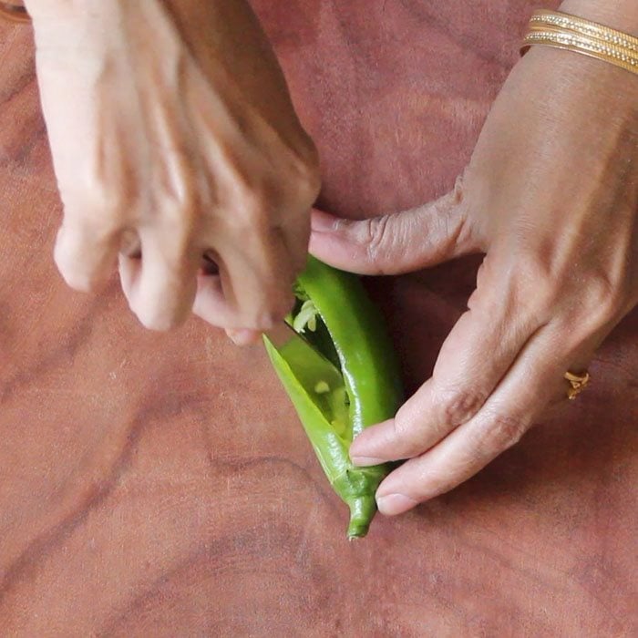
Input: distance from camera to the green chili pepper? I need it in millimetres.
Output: 474
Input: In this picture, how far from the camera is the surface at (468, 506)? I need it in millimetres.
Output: 455
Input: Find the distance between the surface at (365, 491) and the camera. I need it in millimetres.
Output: 452
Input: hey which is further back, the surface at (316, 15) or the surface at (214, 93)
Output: surface at (316, 15)
